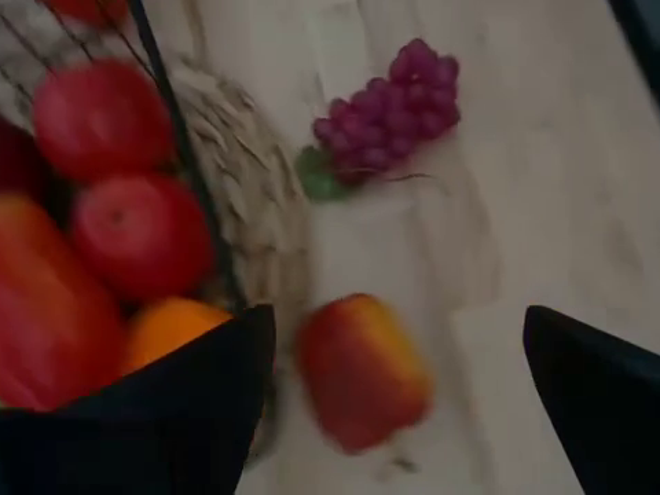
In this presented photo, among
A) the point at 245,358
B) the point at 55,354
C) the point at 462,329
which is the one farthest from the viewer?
the point at 462,329

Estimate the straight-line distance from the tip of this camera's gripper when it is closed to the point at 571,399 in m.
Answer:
0.039

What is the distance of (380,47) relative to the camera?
365 millimetres

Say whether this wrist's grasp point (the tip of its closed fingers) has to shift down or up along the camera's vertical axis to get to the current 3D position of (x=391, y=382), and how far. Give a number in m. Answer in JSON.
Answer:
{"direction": "down", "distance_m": 0.053}

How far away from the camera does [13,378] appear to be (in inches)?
8.11

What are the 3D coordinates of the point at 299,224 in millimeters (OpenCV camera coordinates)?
(-22, -17, 330)

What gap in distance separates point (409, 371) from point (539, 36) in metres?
0.297

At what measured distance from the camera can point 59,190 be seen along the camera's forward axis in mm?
307

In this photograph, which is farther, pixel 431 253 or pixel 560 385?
pixel 431 253

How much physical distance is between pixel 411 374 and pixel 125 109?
23.1 centimetres

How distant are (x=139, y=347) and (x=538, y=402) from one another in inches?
9.86

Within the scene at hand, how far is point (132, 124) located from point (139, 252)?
0.282 ft

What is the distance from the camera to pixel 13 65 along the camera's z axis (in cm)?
38.5

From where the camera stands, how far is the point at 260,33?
1.248 ft

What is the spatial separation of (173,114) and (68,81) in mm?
77

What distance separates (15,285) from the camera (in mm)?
216

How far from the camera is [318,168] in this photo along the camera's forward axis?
33.7 cm

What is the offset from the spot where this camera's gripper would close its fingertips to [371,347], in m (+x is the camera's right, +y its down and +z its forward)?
(0.004, 0.035, 0.138)

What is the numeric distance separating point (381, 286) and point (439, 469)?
0.126 m

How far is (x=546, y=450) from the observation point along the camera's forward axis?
0.278 m

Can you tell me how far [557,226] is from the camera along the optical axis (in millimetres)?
314

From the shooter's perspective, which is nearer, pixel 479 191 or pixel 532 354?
pixel 532 354

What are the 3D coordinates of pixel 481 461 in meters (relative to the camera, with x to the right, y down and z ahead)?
(0.099, 0.140, 0.281)

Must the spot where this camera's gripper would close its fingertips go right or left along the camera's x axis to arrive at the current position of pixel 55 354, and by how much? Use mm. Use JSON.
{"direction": "left", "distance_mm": 144}

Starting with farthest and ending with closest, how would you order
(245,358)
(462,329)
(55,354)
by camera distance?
(462,329) > (55,354) > (245,358)

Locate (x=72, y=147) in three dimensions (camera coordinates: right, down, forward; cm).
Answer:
(-14.9, -5.8, 27.1)

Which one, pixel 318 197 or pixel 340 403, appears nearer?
pixel 340 403
